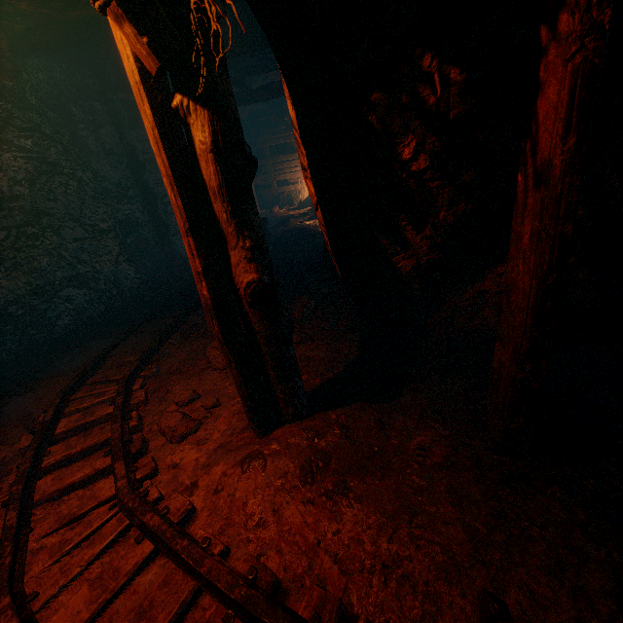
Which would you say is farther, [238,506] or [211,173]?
[238,506]

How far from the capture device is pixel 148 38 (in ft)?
4.65

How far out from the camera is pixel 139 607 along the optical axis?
1711 mm

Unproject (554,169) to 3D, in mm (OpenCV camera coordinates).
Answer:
(1067, -622, 1368)

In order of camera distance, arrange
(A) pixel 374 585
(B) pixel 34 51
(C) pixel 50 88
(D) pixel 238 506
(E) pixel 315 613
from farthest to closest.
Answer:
(C) pixel 50 88 → (B) pixel 34 51 → (D) pixel 238 506 → (A) pixel 374 585 → (E) pixel 315 613

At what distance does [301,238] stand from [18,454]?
7.40m

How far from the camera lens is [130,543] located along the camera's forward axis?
2029 millimetres

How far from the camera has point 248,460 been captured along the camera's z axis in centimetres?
247

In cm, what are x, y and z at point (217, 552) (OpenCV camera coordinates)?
(-57, 147, 190)

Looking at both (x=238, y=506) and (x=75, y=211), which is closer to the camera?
(x=238, y=506)

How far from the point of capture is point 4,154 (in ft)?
16.1

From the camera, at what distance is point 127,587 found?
1.87m

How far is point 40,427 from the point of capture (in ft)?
10.2

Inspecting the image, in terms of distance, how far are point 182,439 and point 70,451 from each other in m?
1.02

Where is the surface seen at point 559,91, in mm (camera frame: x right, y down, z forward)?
(993, -880, 1249)

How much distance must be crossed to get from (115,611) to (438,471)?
2142 millimetres

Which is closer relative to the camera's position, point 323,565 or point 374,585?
point 374,585

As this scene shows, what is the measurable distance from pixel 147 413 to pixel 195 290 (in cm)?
342

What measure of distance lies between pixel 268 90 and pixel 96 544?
9758mm

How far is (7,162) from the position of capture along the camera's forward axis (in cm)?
494

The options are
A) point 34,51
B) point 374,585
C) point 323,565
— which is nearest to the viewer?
point 374,585

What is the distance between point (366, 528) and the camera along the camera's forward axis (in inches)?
76.3

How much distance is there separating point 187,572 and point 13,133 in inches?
265
